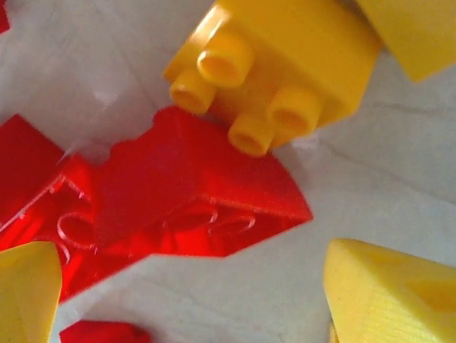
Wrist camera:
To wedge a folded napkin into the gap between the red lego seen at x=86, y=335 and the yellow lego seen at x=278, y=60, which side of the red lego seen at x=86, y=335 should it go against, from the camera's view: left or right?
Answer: right
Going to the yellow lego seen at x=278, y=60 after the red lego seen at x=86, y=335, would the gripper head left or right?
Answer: right
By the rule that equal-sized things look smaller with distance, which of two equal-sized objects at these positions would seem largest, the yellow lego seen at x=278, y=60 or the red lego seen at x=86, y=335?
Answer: the yellow lego
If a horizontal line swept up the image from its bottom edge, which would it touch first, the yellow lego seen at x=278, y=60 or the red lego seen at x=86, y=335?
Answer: the red lego
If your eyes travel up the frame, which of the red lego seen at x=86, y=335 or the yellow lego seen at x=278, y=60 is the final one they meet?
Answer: the yellow lego
